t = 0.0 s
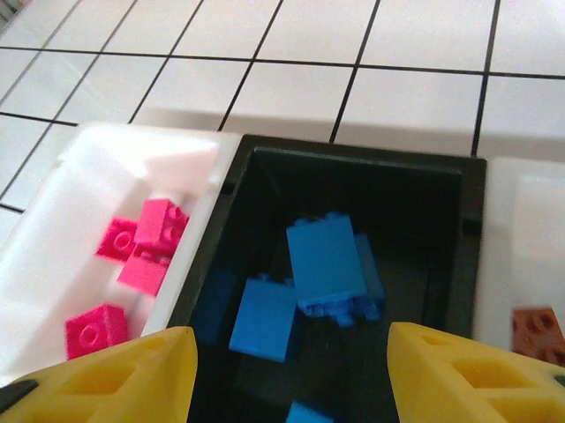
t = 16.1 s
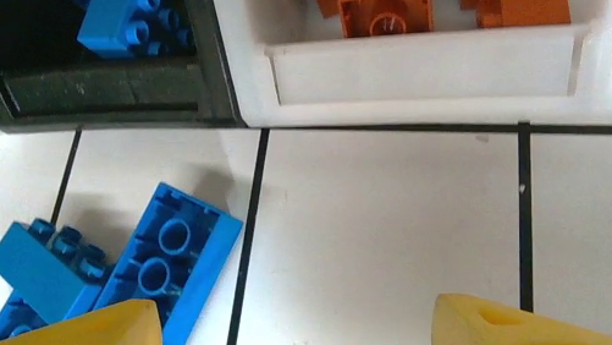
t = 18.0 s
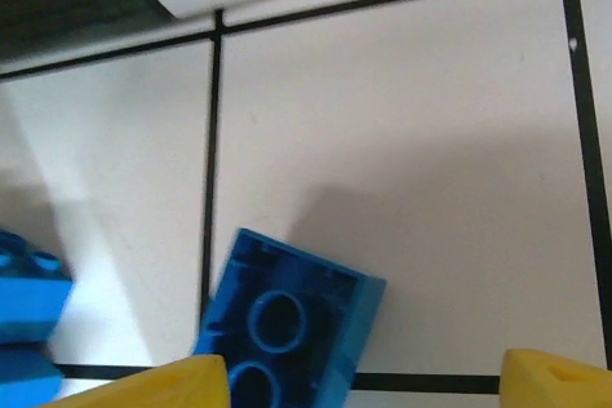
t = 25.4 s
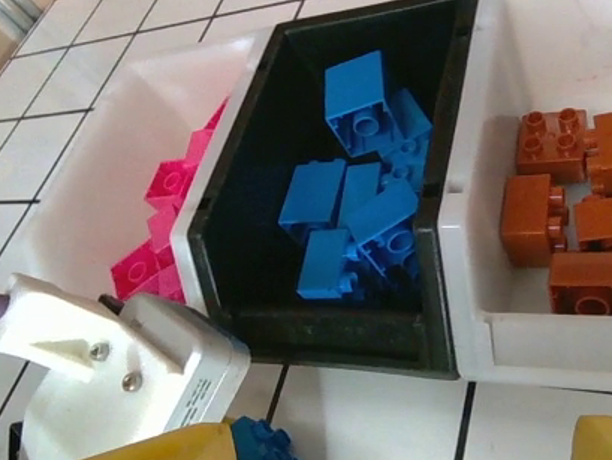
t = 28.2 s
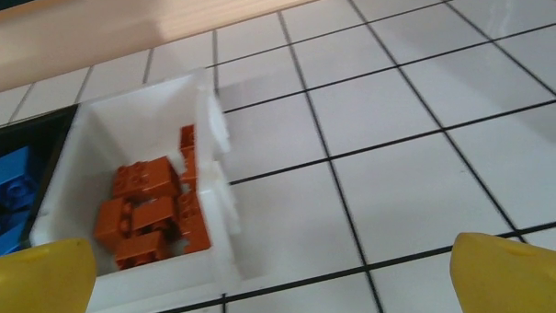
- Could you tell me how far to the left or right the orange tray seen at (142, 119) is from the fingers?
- left 11.4 centimetres
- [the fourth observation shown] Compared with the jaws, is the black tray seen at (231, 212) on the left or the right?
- left
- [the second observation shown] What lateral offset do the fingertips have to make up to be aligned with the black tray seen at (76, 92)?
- left 8.6 centimetres
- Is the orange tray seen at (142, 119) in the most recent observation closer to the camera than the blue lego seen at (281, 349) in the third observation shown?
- no
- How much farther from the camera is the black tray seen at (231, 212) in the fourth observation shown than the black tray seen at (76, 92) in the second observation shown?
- 8.7 centimetres
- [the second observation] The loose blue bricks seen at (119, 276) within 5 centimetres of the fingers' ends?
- no
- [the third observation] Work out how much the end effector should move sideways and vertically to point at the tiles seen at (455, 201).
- right 2.3 centimetres and up 1.5 centimetres
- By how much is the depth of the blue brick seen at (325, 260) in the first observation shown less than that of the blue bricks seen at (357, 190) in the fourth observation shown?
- 13.8 centimetres
